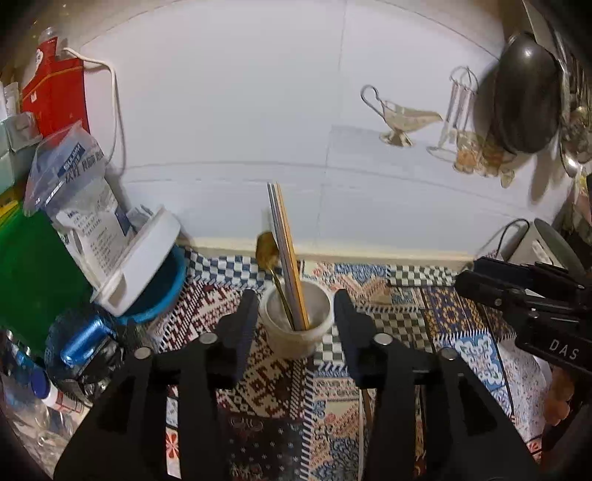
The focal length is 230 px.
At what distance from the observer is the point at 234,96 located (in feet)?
0.820

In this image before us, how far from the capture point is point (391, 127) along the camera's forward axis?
27.4 centimetres

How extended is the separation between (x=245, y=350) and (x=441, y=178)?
38.6cm

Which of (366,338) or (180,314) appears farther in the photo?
(180,314)

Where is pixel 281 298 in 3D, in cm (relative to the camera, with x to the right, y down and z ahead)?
(-2.0, 7.7, 28.7)

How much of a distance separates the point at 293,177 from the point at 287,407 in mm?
327

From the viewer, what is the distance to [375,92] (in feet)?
0.797

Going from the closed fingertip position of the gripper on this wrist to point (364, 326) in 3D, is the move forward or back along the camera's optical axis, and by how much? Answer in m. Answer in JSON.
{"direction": "back", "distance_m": 0.042}

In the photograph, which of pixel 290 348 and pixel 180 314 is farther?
pixel 180 314

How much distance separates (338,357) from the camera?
11.95 inches

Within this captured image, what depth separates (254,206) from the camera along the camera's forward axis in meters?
0.365

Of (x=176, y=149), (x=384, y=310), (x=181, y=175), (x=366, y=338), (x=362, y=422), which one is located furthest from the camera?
(x=384, y=310)

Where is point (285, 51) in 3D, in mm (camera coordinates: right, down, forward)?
(-14, -232, 211)

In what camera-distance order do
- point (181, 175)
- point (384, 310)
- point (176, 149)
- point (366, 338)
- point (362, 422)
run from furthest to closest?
point (384, 310), point (181, 175), point (176, 149), point (362, 422), point (366, 338)

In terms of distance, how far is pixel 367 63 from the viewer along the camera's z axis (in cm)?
21.7

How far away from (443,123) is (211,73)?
337 mm

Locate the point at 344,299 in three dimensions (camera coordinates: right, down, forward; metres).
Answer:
(0.024, 0.031, 0.109)

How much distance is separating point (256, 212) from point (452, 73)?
15.35 inches

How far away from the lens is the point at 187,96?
243 mm

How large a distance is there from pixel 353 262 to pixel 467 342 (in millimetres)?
288

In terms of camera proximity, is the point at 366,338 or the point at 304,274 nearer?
the point at 366,338

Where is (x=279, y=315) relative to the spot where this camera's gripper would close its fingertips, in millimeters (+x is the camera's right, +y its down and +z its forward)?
(-22, 67, 157)

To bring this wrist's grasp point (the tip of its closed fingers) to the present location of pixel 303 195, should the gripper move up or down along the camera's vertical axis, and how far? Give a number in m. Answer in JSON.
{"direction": "up", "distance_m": 0.101}

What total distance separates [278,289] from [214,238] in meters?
0.192

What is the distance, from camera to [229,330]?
0.086 metres

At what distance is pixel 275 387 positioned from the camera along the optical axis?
0.263m

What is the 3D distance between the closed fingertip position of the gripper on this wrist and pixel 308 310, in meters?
0.186
